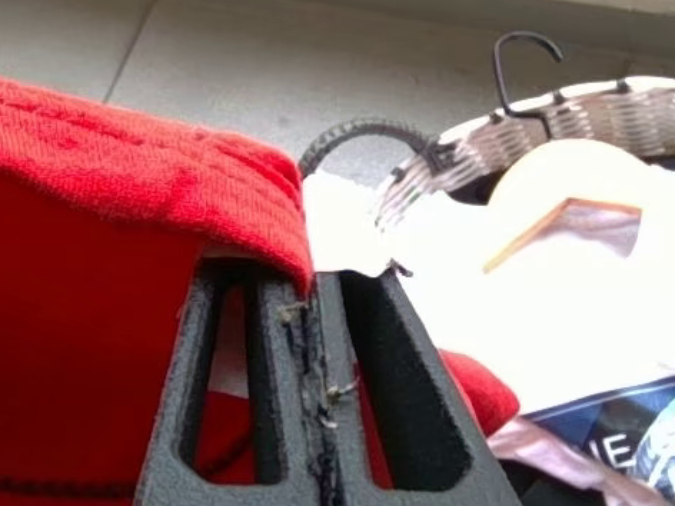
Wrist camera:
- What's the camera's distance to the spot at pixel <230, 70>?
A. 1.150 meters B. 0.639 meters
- A. 1.150 meters
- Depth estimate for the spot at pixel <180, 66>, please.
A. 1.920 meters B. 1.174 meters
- B. 1.174 meters
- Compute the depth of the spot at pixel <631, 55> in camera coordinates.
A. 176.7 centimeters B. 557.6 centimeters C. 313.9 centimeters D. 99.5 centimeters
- D. 99.5 centimeters
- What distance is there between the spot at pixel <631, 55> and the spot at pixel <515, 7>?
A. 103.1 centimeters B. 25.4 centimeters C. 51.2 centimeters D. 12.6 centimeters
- D. 12.6 centimeters
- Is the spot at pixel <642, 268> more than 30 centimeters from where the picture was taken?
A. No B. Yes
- B. Yes
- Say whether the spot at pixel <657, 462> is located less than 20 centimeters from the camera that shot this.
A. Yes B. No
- B. No
